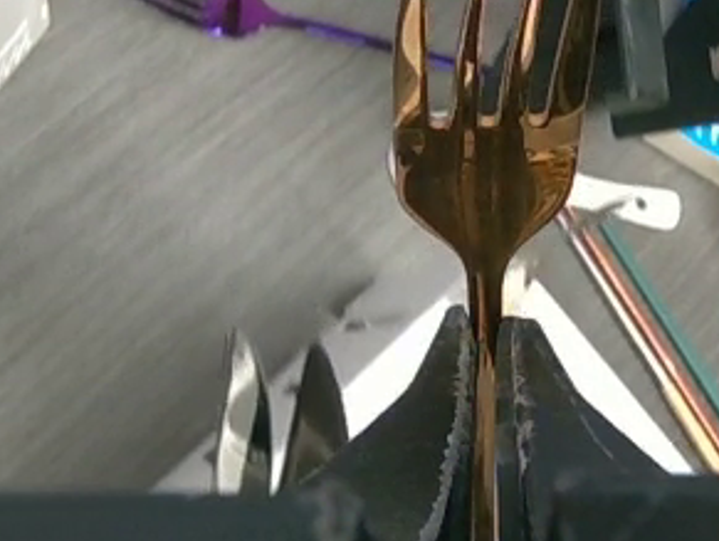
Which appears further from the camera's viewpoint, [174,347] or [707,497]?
[174,347]

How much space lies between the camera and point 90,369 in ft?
1.214

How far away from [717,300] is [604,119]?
0.333ft

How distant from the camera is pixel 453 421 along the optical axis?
101 millimetres

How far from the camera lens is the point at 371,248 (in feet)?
1.316

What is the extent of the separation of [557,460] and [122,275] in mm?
306

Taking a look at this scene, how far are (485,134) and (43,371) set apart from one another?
0.269 meters

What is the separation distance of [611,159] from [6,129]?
25.0 cm

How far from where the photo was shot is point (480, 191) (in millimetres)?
134

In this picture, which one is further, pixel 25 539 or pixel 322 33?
pixel 322 33

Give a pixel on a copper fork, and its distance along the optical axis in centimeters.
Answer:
(492, 144), 13.5 centimeters

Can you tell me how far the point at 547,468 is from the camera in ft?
0.282

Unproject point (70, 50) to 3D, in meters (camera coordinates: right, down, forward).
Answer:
(-0.107, -0.083, 0.380)

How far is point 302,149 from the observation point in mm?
399

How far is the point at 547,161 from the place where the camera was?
0.133 metres

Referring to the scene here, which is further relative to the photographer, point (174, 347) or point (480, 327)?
point (174, 347)

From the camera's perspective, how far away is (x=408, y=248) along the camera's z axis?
0.406m

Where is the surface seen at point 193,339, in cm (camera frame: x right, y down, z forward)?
(-6.0, 2.5, 38.0)
